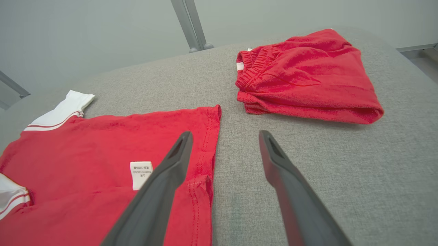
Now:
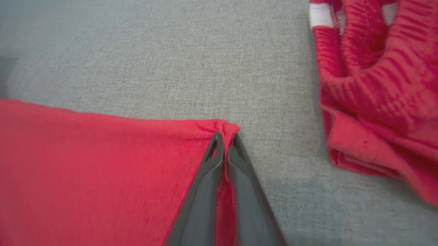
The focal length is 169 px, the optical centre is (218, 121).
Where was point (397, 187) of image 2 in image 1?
[271, 116]
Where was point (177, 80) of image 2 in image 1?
[184, 97]
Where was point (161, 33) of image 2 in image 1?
[174, 81]
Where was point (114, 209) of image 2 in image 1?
[159, 145]
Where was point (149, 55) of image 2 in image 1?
[169, 90]
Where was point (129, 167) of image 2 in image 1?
[165, 130]
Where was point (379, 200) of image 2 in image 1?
[265, 121]
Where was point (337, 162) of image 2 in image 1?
[247, 111]
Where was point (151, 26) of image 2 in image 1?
[169, 79]
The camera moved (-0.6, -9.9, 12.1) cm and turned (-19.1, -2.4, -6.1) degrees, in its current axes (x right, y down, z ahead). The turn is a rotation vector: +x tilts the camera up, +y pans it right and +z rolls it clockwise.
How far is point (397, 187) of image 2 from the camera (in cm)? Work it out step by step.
Match in image 1: (271, 116)
Lens distortion: too large to triangulate
Depth by eye ≈ 7.5 cm
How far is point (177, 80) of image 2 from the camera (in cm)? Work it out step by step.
Match in image 1: (184, 97)
Lens distortion: small
Without the rotation = (184, 97) rotated by (19.1, 2.4, 6.1) degrees = (194, 31)
Parallax in y = 31 - 80 = -49 px
Pixels from centre = 31 - 121 = -90 px
Depth = (focal length * move down - pixels from centre * move ahead) / parallax = (169 * (-9.9) - (-90) * 12.1) / (-49) = (-1673.1 - (-1089)) / (-49) = -584.1 / (-49) = 11.9 cm
